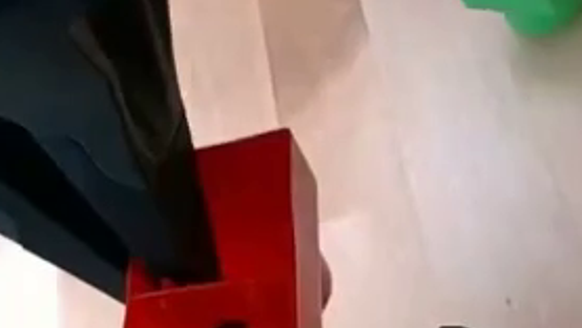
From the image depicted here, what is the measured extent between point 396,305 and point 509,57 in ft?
0.296

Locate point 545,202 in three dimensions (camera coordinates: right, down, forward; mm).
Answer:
(76, 12, 207)

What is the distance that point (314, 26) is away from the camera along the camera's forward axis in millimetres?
290

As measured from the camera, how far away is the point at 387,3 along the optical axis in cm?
27.2

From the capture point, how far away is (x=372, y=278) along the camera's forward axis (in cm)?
23.0

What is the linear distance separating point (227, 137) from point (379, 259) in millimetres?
97

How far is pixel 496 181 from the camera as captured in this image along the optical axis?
21.9cm

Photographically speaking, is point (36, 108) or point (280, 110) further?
point (280, 110)

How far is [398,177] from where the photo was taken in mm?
240

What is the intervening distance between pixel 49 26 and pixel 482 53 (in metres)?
0.176

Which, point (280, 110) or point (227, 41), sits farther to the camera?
point (227, 41)

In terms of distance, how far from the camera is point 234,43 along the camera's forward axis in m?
0.315

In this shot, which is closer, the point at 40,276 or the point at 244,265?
the point at 244,265

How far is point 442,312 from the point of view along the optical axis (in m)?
0.212

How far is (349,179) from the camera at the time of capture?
0.823 ft

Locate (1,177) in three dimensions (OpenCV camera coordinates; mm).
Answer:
(-51, 2, 118)

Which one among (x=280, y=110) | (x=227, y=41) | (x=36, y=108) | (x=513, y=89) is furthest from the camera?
(x=227, y=41)

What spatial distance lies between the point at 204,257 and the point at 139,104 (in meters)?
0.031

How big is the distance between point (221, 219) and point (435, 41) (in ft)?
0.501

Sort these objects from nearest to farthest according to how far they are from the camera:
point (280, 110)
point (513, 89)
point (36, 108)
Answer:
point (36, 108) < point (513, 89) < point (280, 110)

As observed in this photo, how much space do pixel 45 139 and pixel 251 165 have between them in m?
0.038

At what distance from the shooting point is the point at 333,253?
0.797 feet

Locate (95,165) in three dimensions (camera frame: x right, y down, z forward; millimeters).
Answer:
(-32, 0, 110)
